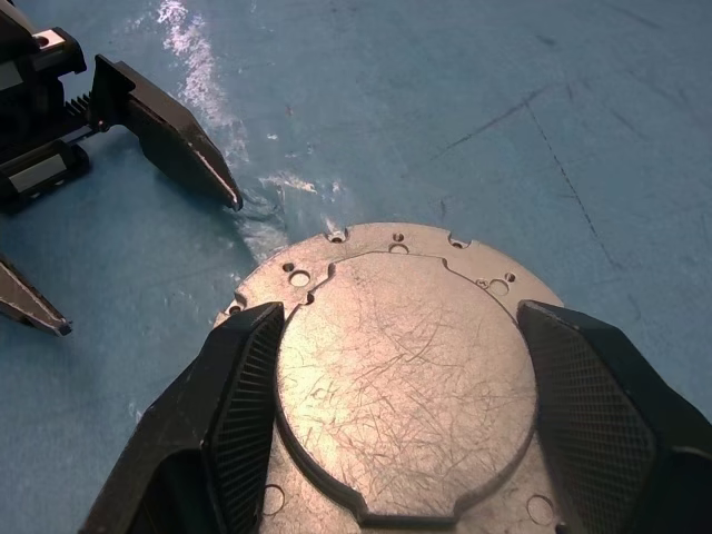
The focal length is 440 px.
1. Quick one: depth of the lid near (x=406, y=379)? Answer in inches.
Somewhere near 3.6 in.
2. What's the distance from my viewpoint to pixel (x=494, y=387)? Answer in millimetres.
Depth: 91 mm.
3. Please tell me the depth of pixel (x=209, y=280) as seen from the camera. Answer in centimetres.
I'd estimate 16.8 cm.
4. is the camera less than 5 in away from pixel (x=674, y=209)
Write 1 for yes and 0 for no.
0
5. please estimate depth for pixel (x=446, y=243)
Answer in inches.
It's 4.9 in away.
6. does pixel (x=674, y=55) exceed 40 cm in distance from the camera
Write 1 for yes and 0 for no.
0
